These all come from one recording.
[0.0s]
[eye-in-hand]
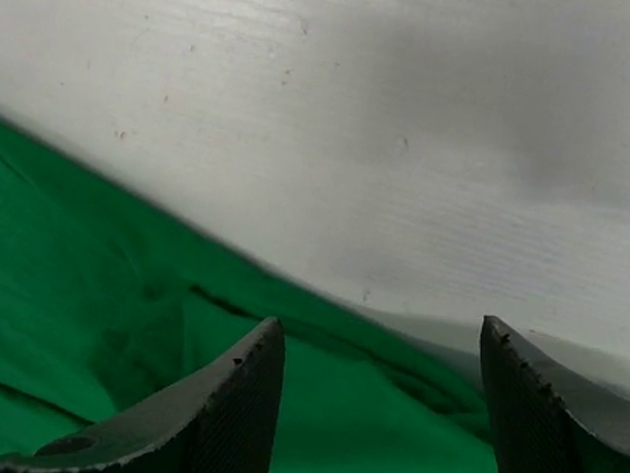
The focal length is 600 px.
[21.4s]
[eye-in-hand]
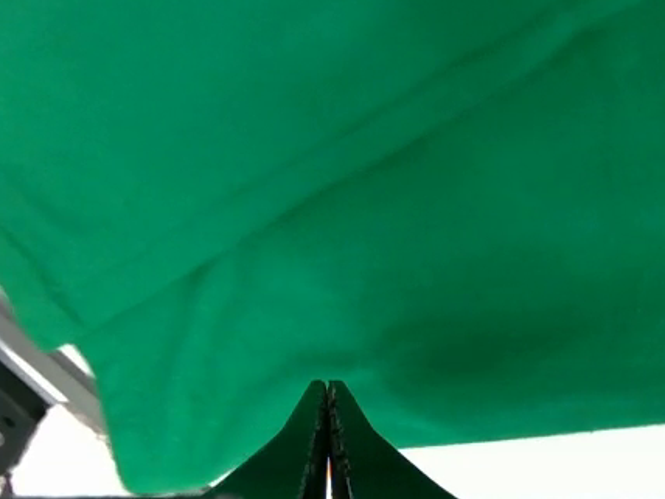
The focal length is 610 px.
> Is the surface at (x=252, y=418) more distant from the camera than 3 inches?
yep
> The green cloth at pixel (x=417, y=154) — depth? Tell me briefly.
Around 5.3 inches.
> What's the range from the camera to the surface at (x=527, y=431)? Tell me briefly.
Roughly 6.1 inches from the viewpoint.
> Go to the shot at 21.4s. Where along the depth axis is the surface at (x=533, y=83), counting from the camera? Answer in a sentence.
The depth is 4.6 inches.
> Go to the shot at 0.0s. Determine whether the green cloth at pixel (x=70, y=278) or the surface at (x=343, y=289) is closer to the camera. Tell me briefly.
Looks like the surface at (x=343, y=289).
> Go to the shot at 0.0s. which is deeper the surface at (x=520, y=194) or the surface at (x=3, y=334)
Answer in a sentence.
The surface at (x=3, y=334), it's more distant.
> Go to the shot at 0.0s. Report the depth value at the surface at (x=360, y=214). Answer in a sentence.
I'd say 7.7 inches.
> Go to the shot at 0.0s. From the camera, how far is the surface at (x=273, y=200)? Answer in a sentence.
It's about 8.1 inches away.
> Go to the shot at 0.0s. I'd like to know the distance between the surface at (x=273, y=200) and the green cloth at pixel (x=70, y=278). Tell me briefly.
approx 4.9 inches
